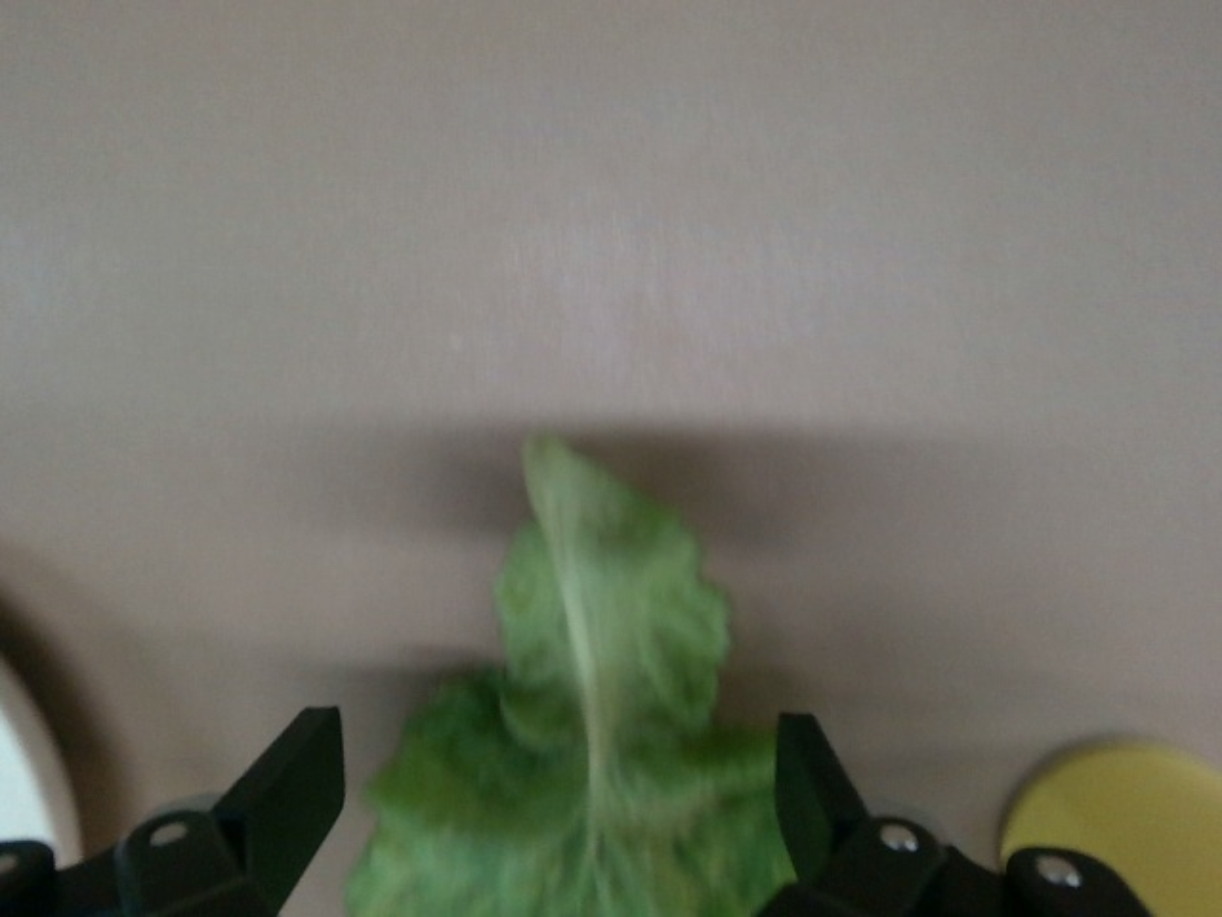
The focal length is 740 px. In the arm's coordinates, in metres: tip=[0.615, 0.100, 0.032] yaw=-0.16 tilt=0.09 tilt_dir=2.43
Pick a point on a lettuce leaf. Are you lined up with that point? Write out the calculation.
Lettuce leaf: at (602, 705)
Going straight down, the gripper lands at: (578, 693)
Offset right in the image ~ 0.006 m
Offset up in the image ~ -0.003 m
Image right, in the arm's axes = (cos(yaw), sin(yaw)) = (cos(-0.16), sin(-0.16)) = (0.987, -0.159)
Image up, in the arm's axes = (-sin(yaw), cos(yaw)) = (0.159, 0.987)
Move = offset right * image right + offset up * image up = 0.006 * (0.987, -0.159) + (-0.003) * (0.159, 0.987) = (0.005, -0.004) m
Goal = tip + move = (0.615, 0.100) + (0.005, -0.004) = (0.620, 0.096) m
Distance to move = sqrt(0.005**2 + (-0.004)**2) = 0.006 m
Lined up (within 0.02 m)? 0.006 < 0.02, so yes
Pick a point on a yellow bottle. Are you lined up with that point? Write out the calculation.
Yellow bottle: at (1117, 812)
Going straight down, the gripper lands at: (578, 693)
Offset right in the image ~ 0.136 m
Offset up in the image ~ -0.033 m
Image right, in the arm's axes = (cos(yaw), sin(yaw)) = (cos(-0.16), sin(-0.16)) = (0.987, -0.159)
Image up, in the arm's axes = (-sin(yaw), cos(yaw)) = (0.159, 0.987)
Move = offset right * image right + offset up * image up = 0.136 * (0.987, -0.159) + (-0.033) * (0.159, 0.987) = (0.129, -0.054) m
Goal = tip + move = (0.615, 0.100) + (0.129, -0.054) = (0.744, 0.046) m
Distance to move = sqrt(0.129**2 + (-0.054)**2) = 0.140 m
Lined up (within 0.02 m)? 0.140 >= 0.02, so no
